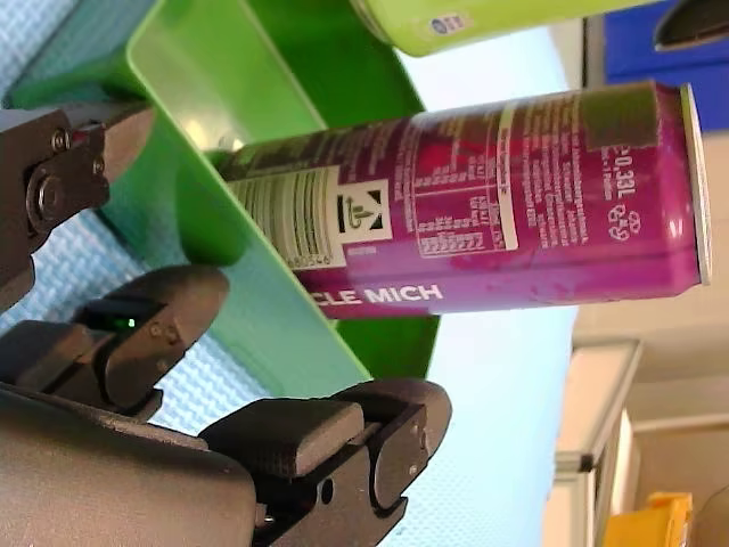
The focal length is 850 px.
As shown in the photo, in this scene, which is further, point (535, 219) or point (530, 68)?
point (530, 68)

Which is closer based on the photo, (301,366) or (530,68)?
(301,366)

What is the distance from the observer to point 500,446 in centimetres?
42.0

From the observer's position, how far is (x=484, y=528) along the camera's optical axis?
15.70 inches

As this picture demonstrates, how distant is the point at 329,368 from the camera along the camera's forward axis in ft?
0.727

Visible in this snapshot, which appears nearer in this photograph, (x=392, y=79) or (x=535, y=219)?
(x=535, y=219)

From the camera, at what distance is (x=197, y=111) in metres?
0.229

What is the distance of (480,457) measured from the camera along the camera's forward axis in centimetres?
39.6

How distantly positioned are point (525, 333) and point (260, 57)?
0.269m

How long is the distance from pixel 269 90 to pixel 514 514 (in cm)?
29.9

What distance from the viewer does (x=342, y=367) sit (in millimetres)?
218

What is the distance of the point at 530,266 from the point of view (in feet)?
0.579

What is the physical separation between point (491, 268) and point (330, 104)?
0.367 feet

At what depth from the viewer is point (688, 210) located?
0.156m

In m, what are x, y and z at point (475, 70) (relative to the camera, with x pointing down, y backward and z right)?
(-0.095, -0.451, 0.077)

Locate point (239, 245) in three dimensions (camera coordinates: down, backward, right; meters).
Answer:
(0.001, -0.184, -0.022)

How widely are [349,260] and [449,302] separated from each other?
0.084ft

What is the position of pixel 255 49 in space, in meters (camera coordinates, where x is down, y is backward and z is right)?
(-0.059, -0.253, -0.026)

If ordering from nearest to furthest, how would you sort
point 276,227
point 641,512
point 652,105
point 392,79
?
point 652,105
point 276,227
point 392,79
point 641,512

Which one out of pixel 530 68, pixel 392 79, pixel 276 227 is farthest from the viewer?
pixel 530 68

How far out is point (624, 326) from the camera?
1302mm

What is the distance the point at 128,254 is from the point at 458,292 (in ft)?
0.270

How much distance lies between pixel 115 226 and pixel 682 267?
0.436ft
